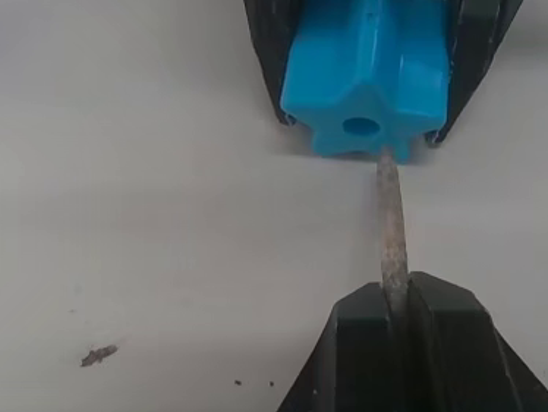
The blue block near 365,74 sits 4 inches from the camera.
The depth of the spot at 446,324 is 3 inches.
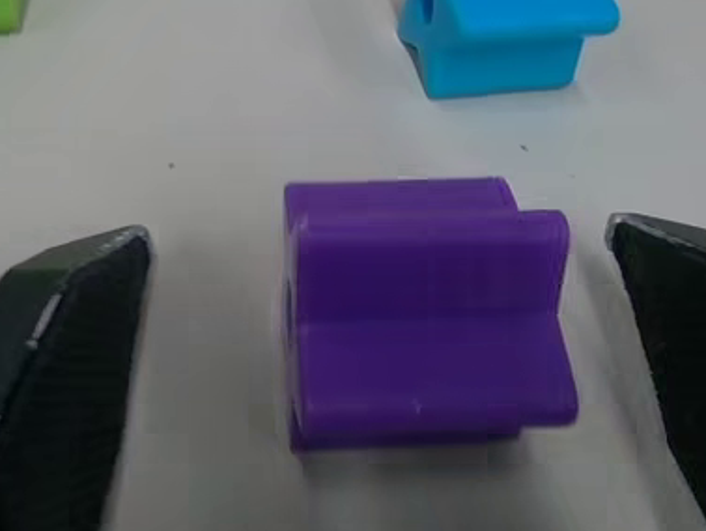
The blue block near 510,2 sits 5 inches from the camera.
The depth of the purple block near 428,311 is 3 inches.
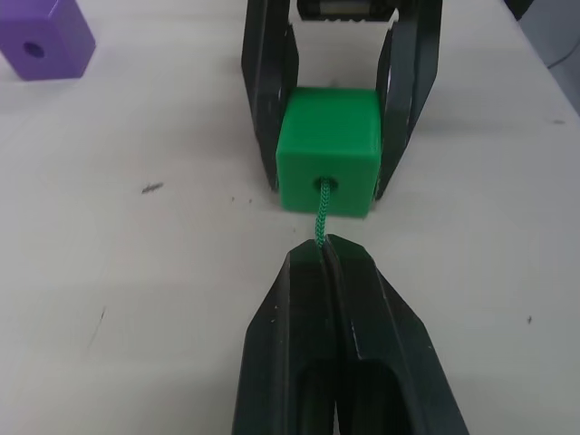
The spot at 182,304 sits 4 inches from the camera.
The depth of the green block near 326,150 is 4 inches.
